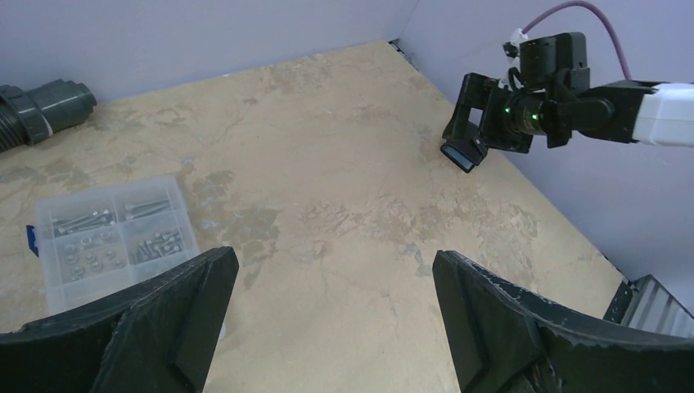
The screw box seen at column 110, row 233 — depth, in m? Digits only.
0.365

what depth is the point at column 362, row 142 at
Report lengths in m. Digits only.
0.617

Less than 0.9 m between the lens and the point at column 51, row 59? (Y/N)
Y

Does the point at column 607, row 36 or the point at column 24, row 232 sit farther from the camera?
point at column 607, row 36

